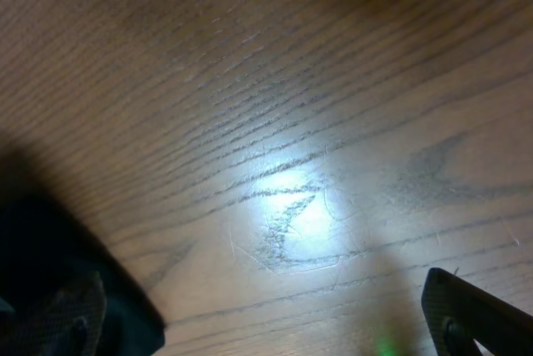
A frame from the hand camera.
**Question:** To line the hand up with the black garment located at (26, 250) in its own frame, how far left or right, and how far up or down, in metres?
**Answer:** Left 0.144 m / down 0.051 m.

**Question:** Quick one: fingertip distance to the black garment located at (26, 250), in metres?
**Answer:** Around 0.176 m.

